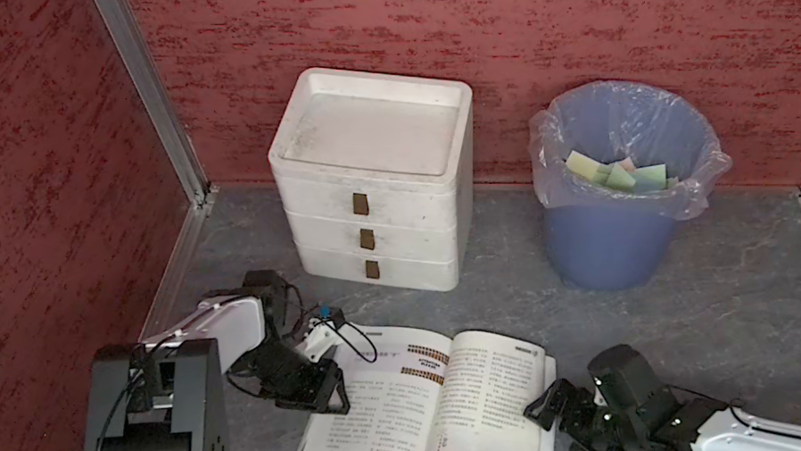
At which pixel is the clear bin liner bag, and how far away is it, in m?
(597, 121), 1.006 m
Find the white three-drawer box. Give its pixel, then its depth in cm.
(374, 174), 90.4 cm
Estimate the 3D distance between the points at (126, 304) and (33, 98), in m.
0.35
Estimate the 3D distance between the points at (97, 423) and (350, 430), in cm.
45.1
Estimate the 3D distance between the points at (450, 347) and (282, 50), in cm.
54.9
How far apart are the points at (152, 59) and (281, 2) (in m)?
0.25
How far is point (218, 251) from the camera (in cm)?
114.0
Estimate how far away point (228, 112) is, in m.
1.14
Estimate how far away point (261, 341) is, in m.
0.71
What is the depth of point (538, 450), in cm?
89.4
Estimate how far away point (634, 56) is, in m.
1.05
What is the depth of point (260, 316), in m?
0.70
